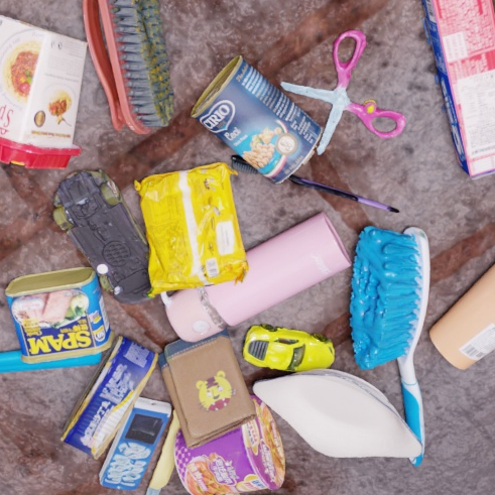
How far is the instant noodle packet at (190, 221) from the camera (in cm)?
94.5
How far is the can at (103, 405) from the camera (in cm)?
103.7
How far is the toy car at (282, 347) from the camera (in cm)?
104.1
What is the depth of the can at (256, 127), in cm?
91.0
